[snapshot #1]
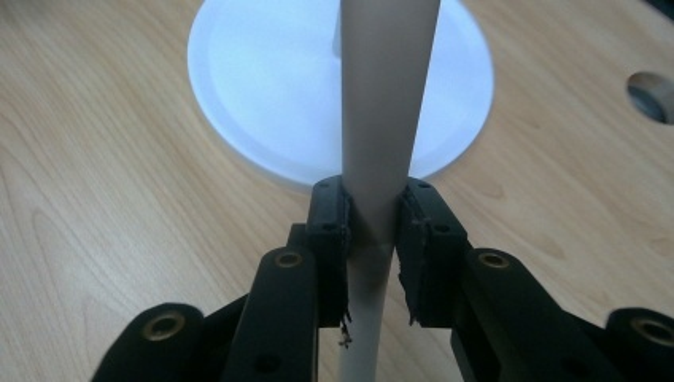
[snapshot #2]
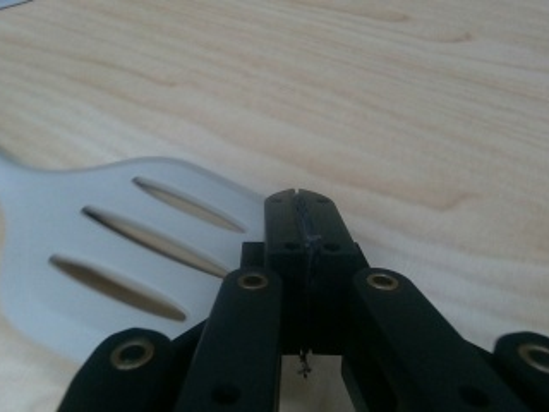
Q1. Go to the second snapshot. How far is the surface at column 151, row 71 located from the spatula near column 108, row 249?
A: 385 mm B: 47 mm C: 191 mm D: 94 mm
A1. D

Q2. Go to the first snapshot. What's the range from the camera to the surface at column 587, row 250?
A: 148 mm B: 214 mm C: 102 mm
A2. B

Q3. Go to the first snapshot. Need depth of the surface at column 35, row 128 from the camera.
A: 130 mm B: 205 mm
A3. B

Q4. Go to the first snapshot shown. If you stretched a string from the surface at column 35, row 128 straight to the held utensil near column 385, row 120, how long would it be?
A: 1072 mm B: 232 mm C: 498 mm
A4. B

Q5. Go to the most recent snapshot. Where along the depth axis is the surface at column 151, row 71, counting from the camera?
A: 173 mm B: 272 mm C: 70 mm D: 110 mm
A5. A

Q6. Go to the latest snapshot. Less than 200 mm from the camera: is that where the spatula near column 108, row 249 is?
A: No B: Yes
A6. B

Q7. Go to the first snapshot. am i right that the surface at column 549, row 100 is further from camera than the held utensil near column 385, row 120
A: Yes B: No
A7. A

